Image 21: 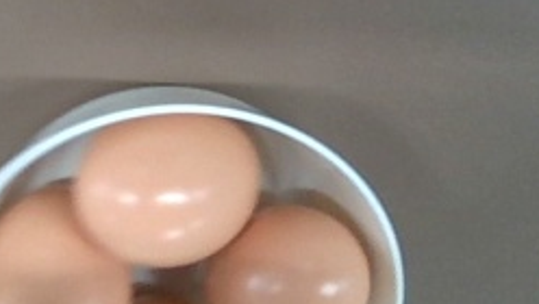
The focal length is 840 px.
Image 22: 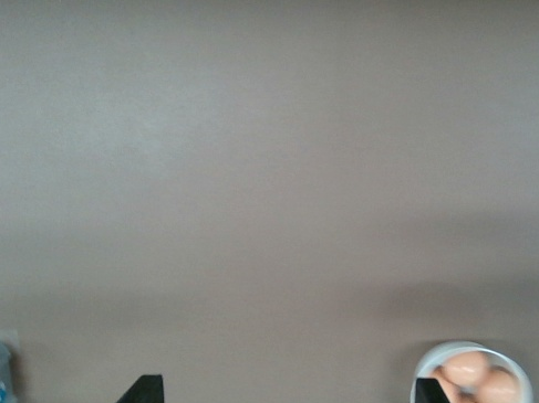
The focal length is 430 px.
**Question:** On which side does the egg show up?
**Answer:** right

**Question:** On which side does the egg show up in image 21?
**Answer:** left

